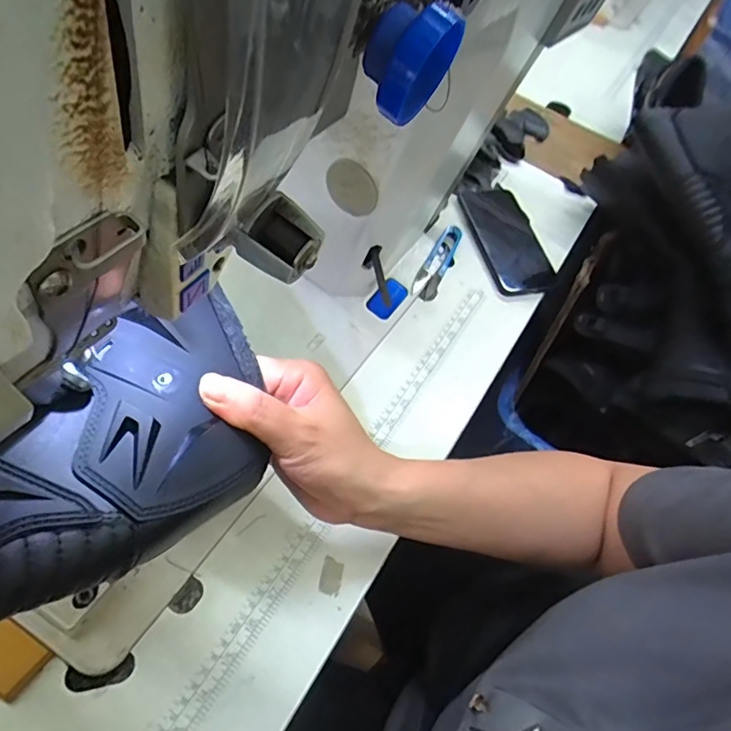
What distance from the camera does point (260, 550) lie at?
1.273 feet

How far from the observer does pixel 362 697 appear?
521 millimetres

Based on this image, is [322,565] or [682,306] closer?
[322,565]

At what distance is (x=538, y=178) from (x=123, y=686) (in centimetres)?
71.1

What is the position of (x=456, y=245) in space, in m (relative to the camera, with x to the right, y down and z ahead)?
(0.108, -0.143, 0.603)

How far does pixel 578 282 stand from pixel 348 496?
472mm

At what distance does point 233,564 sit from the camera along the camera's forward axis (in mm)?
380

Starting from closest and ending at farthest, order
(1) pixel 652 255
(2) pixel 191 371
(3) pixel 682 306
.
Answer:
(2) pixel 191 371 < (3) pixel 682 306 < (1) pixel 652 255

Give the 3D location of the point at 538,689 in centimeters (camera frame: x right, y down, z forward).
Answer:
(8.9, 16.8, 25.9)

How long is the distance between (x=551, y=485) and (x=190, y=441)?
260 mm

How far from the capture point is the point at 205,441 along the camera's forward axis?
0.240m

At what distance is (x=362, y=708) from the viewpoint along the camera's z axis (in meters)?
0.513

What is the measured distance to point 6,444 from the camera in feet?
0.645

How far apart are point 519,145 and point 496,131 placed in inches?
1.91

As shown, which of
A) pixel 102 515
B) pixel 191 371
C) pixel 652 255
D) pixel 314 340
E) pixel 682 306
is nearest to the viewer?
pixel 102 515

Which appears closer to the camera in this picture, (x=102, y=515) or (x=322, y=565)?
(x=102, y=515)

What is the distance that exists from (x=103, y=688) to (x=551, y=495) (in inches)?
12.95

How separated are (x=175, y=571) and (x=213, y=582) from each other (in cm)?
2.9

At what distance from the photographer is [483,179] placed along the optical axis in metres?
0.673

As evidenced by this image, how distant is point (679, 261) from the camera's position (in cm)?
60.1

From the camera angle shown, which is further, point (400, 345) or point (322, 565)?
point (400, 345)

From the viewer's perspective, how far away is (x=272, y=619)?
365 millimetres

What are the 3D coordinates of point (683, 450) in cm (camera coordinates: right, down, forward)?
(38.0, 10.1, 60.4)
